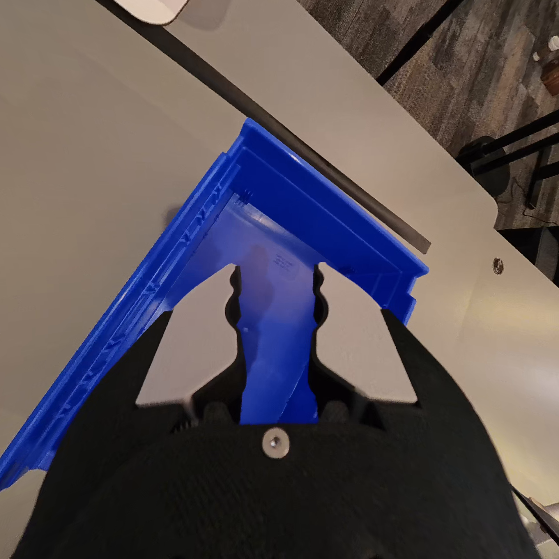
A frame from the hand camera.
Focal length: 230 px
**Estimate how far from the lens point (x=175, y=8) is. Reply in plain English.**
Point (x=175, y=8) is at a depth of 0.250 metres.

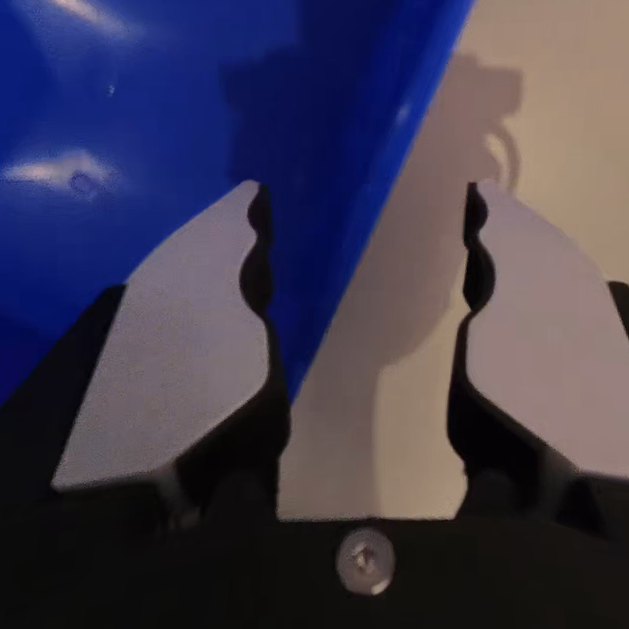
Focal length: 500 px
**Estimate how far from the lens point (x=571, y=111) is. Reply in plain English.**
Point (x=571, y=111) is at a depth of 0.160 metres.

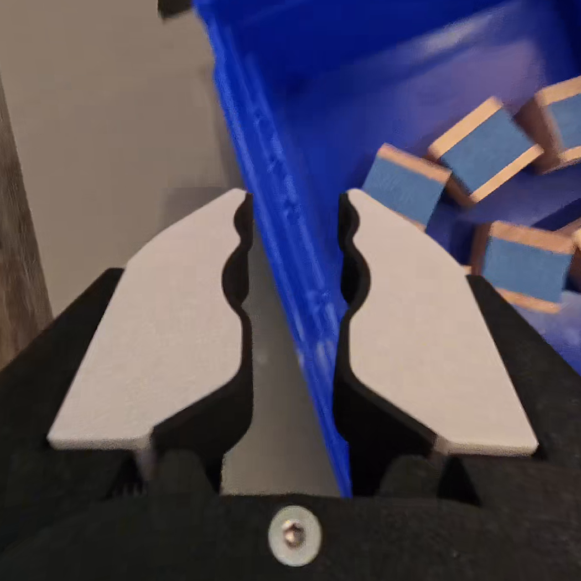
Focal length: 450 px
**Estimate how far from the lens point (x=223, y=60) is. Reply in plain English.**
Point (x=223, y=60) is at a depth of 0.184 metres.

